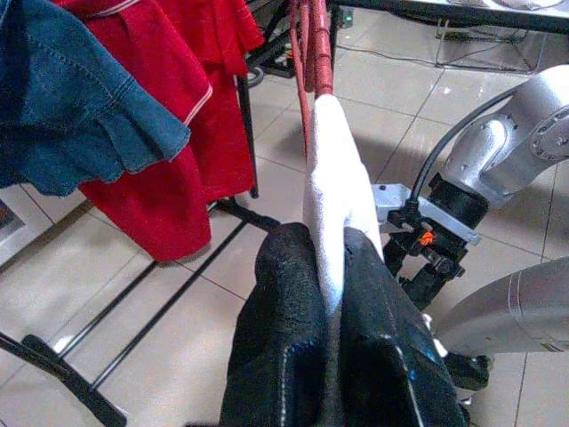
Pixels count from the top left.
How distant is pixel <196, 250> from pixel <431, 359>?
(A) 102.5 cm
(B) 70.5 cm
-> (A)
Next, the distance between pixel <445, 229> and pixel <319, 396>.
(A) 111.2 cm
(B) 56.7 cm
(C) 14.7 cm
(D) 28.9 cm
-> (D)
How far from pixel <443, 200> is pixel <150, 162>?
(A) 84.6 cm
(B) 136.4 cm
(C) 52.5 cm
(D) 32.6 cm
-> (C)
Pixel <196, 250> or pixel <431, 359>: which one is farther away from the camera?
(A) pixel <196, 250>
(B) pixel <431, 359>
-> (A)
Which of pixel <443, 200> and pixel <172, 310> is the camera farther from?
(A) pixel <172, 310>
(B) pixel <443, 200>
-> (A)
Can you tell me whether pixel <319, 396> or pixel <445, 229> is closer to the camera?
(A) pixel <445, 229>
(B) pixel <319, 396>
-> (B)
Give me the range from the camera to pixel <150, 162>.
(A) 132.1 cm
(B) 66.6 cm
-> (B)
